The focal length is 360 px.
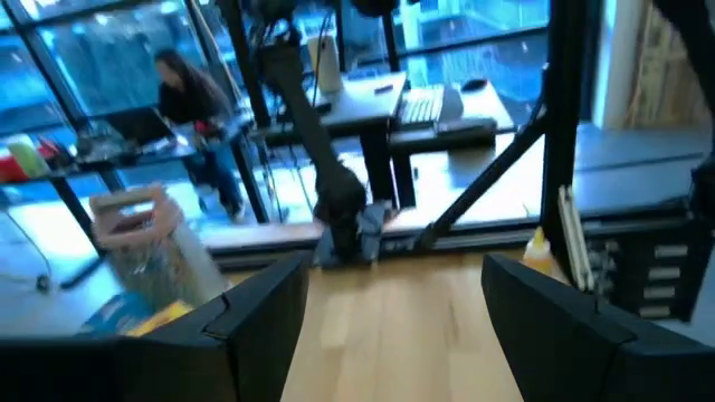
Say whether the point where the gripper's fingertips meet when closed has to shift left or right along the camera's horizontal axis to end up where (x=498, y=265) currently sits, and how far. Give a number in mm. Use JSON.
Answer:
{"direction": "right", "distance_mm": 26}

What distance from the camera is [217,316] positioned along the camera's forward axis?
0.214 ft

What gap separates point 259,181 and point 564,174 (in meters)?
2.334

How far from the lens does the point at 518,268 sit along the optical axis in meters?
0.092

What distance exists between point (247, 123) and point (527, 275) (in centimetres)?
234.5

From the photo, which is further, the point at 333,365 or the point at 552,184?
the point at 552,184

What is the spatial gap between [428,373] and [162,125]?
7.620 ft

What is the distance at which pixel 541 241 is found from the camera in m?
0.478

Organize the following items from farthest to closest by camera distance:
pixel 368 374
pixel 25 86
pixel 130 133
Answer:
pixel 25 86 > pixel 130 133 > pixel 368 374

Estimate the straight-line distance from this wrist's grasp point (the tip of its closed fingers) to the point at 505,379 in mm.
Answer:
404

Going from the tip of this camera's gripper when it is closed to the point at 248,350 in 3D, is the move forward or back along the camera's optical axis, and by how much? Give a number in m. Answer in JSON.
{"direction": "back", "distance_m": 0.044}

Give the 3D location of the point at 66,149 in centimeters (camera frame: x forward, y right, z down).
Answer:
(222.9, -183.4, -34.8)

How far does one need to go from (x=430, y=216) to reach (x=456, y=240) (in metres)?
0.120

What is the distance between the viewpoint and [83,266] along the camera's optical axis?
8.868 ft

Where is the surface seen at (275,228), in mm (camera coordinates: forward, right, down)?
(855, -202, 56)

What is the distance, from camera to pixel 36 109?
3.526 m

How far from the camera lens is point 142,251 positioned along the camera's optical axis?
1.769 feet

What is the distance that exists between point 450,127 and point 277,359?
1.042 metres

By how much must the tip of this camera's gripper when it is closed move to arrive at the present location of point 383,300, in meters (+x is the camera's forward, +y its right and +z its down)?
(0.474, 0.027, 0.136)

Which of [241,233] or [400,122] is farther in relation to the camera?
[400,122]

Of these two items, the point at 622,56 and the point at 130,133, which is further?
the point at 622,56

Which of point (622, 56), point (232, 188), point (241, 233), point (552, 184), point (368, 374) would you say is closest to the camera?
point (368, 374)

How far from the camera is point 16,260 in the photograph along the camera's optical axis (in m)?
3.018

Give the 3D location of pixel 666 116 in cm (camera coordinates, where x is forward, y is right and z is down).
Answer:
(309.7, 264.8, -76.4)

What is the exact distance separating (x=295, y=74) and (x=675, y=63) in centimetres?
366.2

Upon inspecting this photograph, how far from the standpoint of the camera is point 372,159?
1107 millimetres

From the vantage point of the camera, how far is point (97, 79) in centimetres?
333.6
